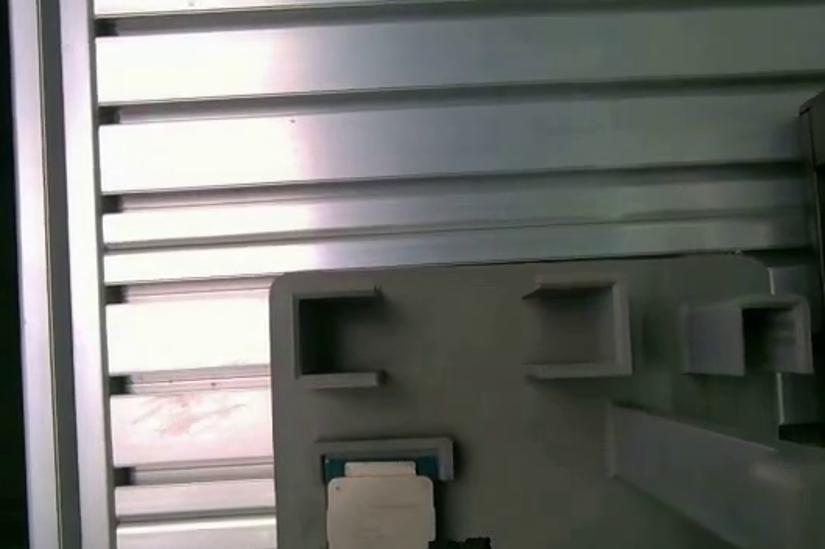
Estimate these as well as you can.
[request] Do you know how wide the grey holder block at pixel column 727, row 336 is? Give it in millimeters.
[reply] 47
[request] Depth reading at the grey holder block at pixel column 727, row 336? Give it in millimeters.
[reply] 234
